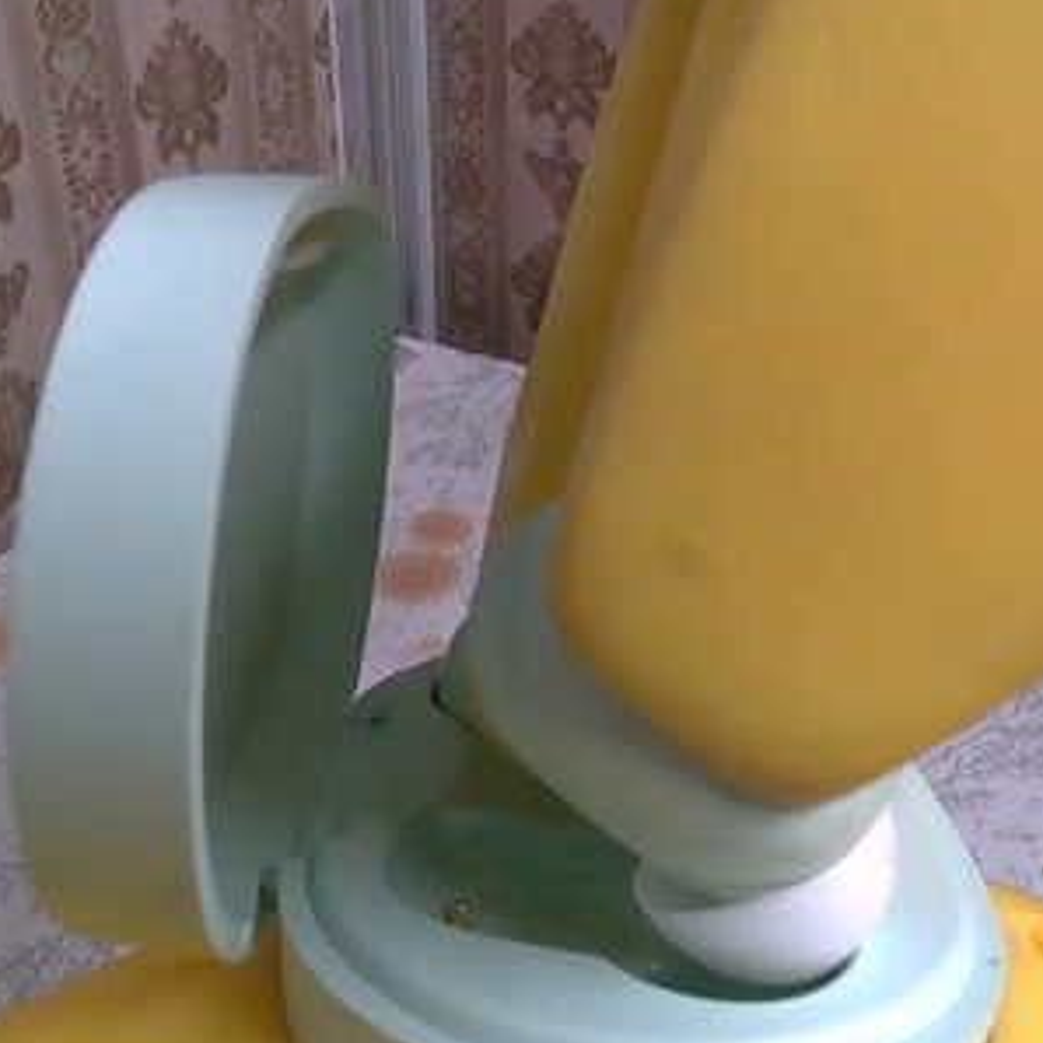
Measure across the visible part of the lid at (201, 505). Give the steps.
Real span: about 3.5 cm
Opposite edges: (146, 946), (242, 179)
Apparent span = sqrt((242 - 146)^2 + (946 - 179)^2) = 773 px
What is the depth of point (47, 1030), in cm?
6.8
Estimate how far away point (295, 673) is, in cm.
9.2
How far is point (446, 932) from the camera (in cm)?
6.4
